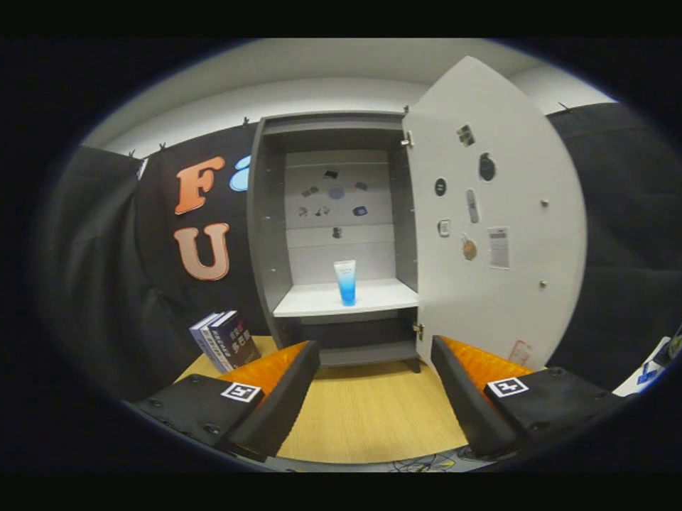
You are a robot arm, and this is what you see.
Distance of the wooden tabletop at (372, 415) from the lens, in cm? Looks like 45 cm.
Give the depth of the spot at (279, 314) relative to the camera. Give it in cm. That's 52 cm.
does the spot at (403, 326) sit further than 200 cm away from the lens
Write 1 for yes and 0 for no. 0
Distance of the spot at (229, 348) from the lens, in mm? Somewhere near 572 mm.
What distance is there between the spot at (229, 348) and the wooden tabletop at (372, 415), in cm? I'd say 45 cm.
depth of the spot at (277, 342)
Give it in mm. Estimated at 520 mm.
